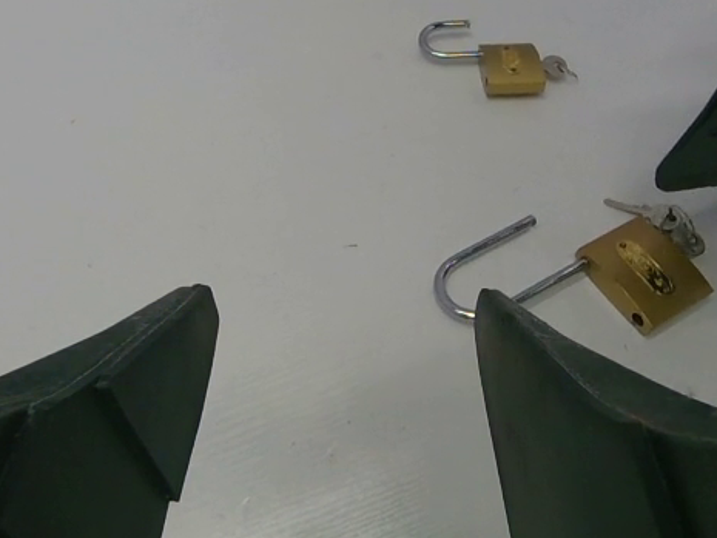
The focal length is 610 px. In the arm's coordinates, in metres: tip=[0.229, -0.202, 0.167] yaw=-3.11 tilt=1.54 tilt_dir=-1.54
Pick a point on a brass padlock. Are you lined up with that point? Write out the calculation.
Brass padlock: pixel (514, 70)
Going straight down, the gripper lands at: (355, 474)
Gap right in the picture ~ 0.104 m
Gap up in the picture ~ 0.262 m
Picture right, in the arm's axes = (cos(yaw), sin(yaw)) = (cos(-3.11), sin(-3.11)) = (-1.000, -0.032)
Picture up, in the arm's axes = (-sin(yaw), cos(yaw)) = (0.032, -1.000)
Move = gap right * picture right + gap up * picture up = 0.104 * (-1.000, -0.032) + 0.262 * (0.032, -1.000) = (-0.096, -0.265) m
New position = tip + move = (0.229, -0.202) + (-0.096, -0.265) = (0.133, -0.467) m
Length of the move = sqrt((-0.096)**2 + (-0.265)**2) = 0.282 m
Lined up (within 0.02 m)? 0.282 >= 0.02, so no
